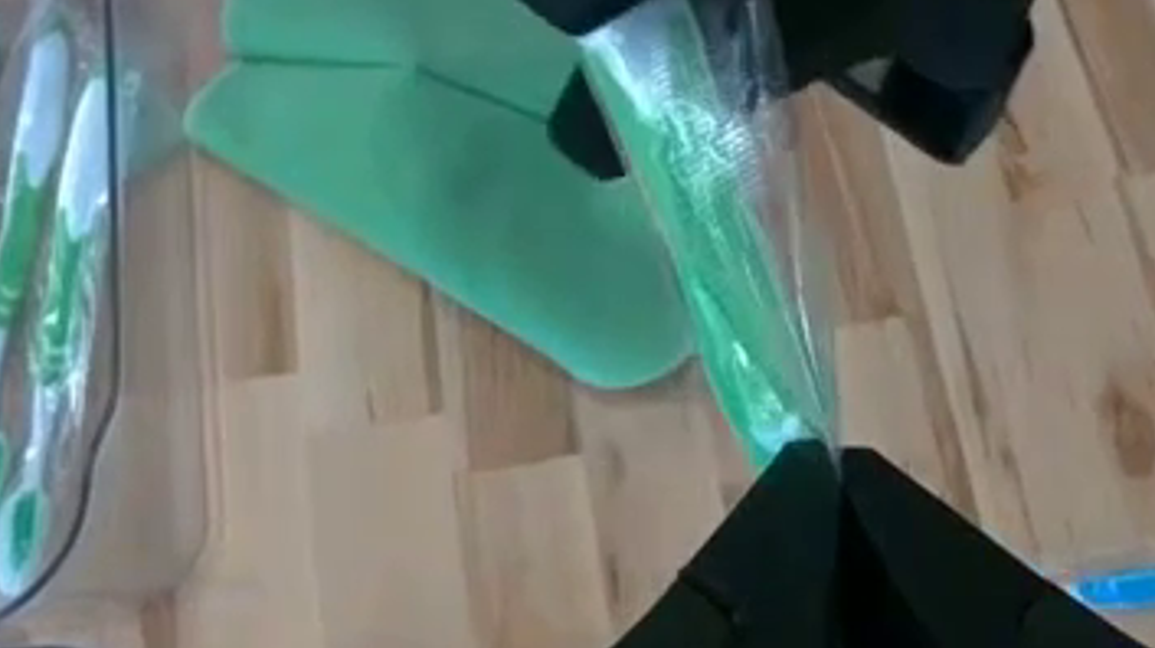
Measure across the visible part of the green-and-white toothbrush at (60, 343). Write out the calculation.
True span ≈ 17.5 cm
Edge pixels: (15, 597), (107, 82)
Span in the image = √((107 − 15)² + (597 − 82)²) = 523 px
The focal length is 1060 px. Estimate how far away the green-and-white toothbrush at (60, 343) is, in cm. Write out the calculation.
Distance = focal length × true span ÷ span in the image = 1060 × 17.5 ÷ 523 = 35.5 cm
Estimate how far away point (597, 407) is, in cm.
36.7
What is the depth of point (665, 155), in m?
0.121
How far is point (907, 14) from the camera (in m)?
0.166
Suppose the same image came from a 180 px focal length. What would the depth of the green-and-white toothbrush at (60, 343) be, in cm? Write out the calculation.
Distance = focal length × true span ÷ span in the image = 180 × 17.5 ÷ 523 = 6.0 cm
